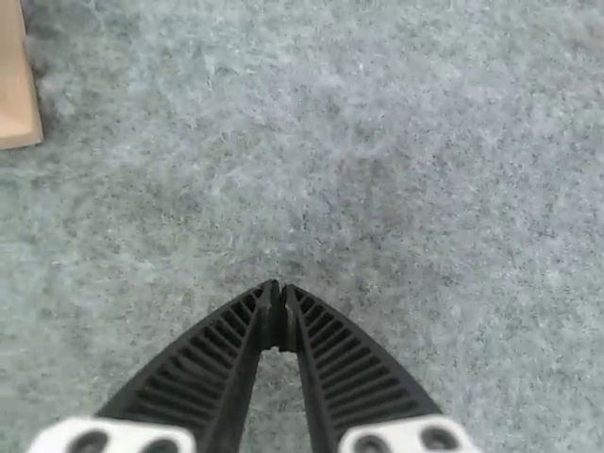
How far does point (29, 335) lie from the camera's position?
13.0cm

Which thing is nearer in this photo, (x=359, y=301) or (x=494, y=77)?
(x=359, y=301)

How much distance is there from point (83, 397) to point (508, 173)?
185mm

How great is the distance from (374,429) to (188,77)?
0.471ft

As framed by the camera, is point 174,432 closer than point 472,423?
Yes

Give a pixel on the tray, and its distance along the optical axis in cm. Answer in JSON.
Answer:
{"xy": [14, 85], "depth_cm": 14.2}

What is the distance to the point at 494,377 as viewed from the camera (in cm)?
16.2

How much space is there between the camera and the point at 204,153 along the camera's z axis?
0.159 metres

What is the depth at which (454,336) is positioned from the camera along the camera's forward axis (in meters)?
0.163

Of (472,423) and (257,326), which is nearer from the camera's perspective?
(257,326)

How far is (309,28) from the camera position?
18.7 cm

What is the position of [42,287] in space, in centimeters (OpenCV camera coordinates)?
(-8.4, 1.9, 13.4)

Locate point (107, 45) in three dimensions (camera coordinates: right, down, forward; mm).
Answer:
(-78, -69, 162)

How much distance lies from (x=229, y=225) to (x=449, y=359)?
0.096 meters

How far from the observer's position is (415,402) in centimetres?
8.4

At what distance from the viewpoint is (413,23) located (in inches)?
7.97

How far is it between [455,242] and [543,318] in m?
0.047

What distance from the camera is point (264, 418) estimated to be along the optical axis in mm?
138
